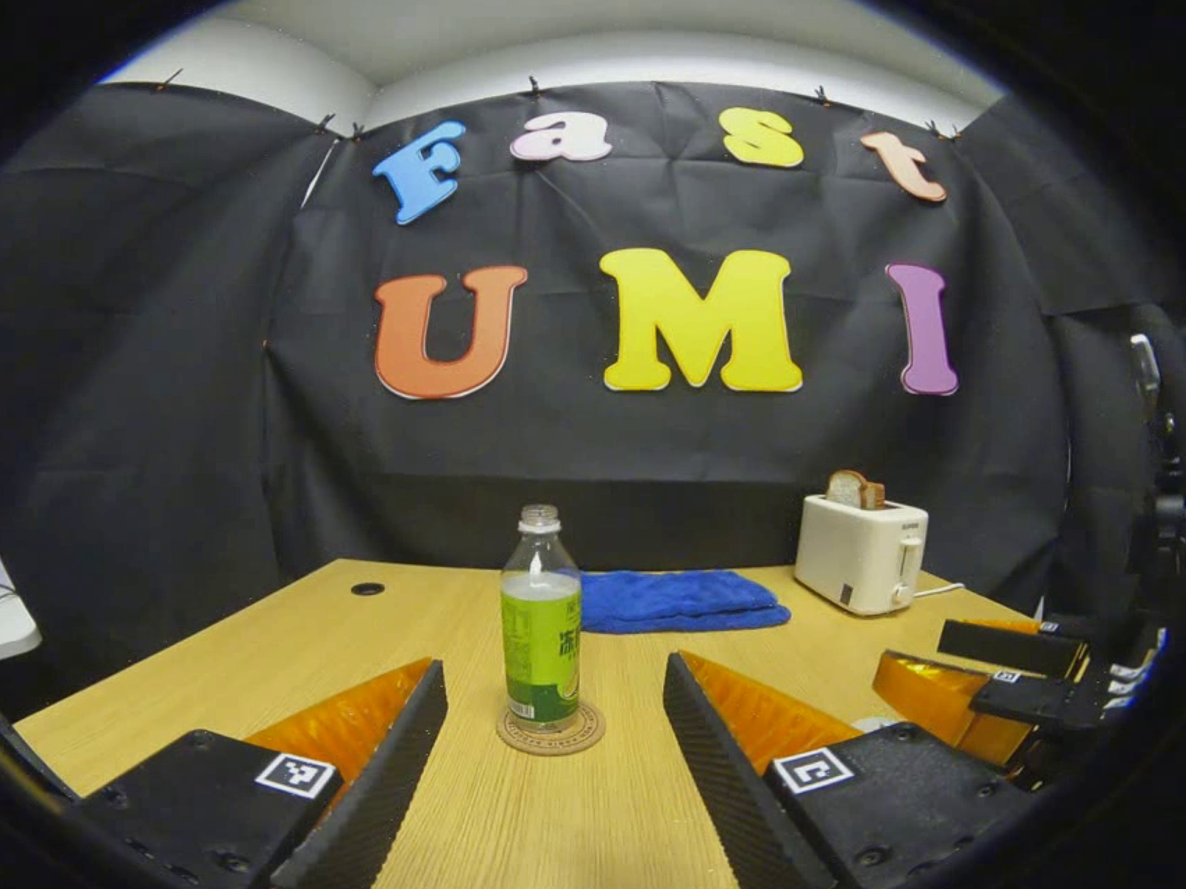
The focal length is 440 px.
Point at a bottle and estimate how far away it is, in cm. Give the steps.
Pixel: (541, 576)
Edges: (502, 617), (580, 617)
Span in pixels = 580 − 502 = 78 px
Physical span ≈ 5.2 cm
Distance = focal length × physical span ÷ span in pixels = 440 × 5.2 ÷ 78 = 29.3 cm
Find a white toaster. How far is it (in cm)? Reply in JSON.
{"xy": [857, 566], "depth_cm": 46.6}
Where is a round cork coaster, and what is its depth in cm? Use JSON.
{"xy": [547, 743], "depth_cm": 28.3}
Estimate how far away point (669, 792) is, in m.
0.222
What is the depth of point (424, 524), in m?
0.767
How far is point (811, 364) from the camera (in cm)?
66.2
